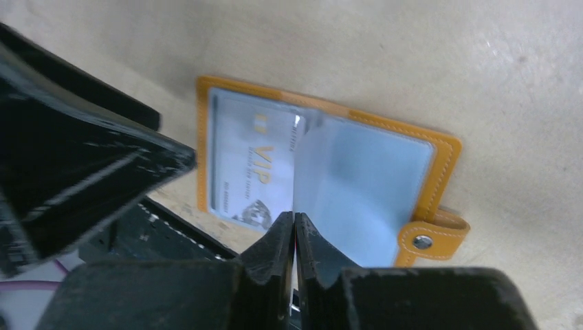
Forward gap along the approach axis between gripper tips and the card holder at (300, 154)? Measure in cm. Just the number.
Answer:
4.8
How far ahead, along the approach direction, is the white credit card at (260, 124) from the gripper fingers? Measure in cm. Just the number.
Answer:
6.1
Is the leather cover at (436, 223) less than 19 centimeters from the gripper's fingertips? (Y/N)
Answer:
Y.
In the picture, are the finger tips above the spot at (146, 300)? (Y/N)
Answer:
Y.
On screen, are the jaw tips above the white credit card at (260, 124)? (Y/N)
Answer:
N.
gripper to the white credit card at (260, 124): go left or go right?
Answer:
left
